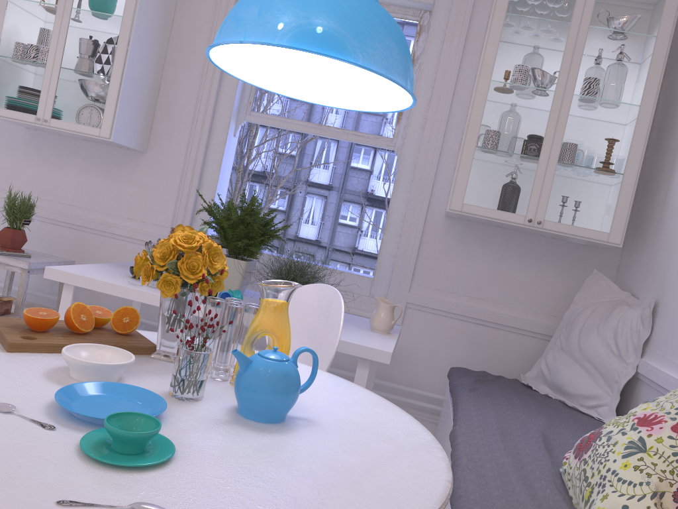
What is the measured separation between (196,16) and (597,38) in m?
2.20

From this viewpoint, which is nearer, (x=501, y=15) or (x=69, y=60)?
(x=501, y=15)

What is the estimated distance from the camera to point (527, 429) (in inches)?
82.9

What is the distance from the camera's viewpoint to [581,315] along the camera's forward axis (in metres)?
2.85

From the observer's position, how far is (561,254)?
314 centimetres

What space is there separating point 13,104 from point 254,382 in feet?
9.17

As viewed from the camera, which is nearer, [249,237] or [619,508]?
[619,508]

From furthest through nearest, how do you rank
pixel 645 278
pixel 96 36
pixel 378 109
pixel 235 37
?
pixel 96 36 > pixel 645 278 > pixel 378 109 > pixel 235 37

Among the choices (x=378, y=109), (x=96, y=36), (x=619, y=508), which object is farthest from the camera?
(x=96, y=36)

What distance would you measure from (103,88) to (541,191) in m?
2.31

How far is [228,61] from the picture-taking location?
65.2 inches

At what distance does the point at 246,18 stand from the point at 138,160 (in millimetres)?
2374

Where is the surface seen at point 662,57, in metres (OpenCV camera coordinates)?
(1.48, -0.90, 2.68)

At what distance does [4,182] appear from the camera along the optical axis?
365cm

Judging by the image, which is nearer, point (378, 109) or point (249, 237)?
point (378, 109)

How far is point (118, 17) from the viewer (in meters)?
3.10

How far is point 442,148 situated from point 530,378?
130cm

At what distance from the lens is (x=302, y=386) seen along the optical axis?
1282 millimetres

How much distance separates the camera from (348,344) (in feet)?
7.56

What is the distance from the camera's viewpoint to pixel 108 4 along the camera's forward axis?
3.11 meters

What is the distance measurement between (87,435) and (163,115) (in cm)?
285

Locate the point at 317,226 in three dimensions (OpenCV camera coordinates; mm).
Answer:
(-248, -316, 6754)

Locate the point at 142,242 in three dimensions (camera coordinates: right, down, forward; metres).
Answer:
(-1.18, -0.07, 3.51)
